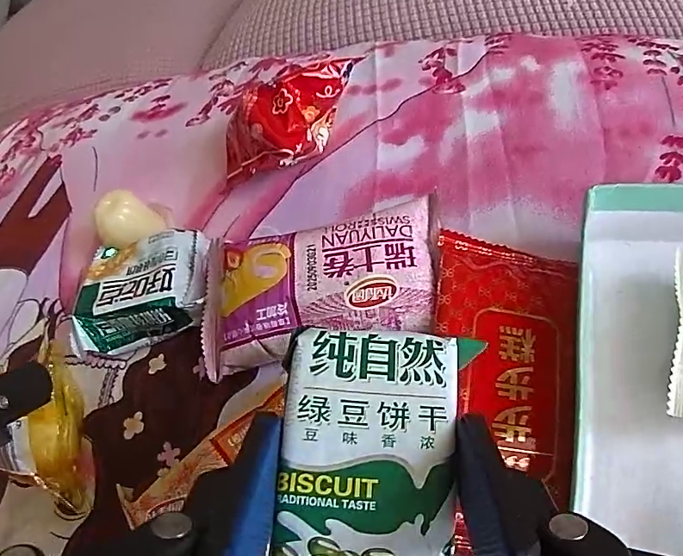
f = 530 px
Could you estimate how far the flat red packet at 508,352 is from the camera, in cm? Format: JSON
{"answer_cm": 17.3}
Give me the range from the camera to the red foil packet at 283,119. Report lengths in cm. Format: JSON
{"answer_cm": 24.9}
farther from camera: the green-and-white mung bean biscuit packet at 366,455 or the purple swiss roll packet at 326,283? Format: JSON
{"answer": "purple swiss roll packet"}
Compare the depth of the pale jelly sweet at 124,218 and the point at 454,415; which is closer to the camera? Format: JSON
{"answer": "point at 454,415"}
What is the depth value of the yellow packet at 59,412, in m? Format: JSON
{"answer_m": 0.207}
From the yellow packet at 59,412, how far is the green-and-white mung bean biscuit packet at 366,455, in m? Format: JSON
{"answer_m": 0.167}
